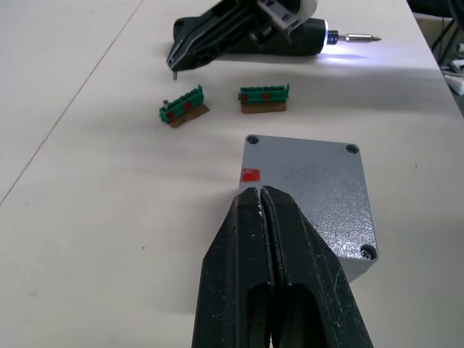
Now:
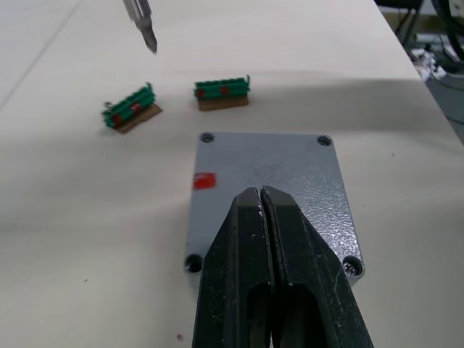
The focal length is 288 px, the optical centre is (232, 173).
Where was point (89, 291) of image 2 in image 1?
[148, 256]
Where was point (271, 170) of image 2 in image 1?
[308, 169]
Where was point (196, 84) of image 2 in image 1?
[241, 89]
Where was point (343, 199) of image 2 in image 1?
[365, 198]
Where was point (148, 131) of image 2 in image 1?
[197, 128]
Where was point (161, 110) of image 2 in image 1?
[208, 110]
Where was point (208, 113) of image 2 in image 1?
[249, 115]
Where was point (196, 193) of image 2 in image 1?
[245, 182]
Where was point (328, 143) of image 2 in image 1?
[355, 151]
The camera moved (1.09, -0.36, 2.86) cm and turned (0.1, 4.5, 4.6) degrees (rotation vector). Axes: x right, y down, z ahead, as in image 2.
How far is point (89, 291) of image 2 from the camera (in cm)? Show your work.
Match in image 1: (148, 256)
Lens distortion: small
Corrected for the turn = (148, 256) rotated by (-0.1, -4.5, -4.6) degrees = (130, 266)
Disparity in x = 130 - 89 = 41 px
Pixels from centre = 130 - 232 = -102 px
Depth = (focal length · move right - pixels from centre · move ahead) / disparity = (288 · 1.09 - (-102) · 2.86) / 41 = (313.92 - (-291.72)) / 41 = 605.64 / 41 = 14.8 cm
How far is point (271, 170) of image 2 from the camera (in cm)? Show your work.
Match in image 1: (308, 169)
Lens distortion: small
Corrected for the turn = (308, 169) rotated by (-0.1, -4.5, -4.6) degrees = (284, 164)
Disparity in x = 284 - 271 = 13 px
Pixels from centre = 284 - 232 = 52 px
Depth = (focal length · move right - pixels from centre · move ahead) / disparity = (288 · 1.09 - 52 · 2.86) / 13 = (313.92 - 148.72) / 13 = 165.2 / 13 = 12.7 cm
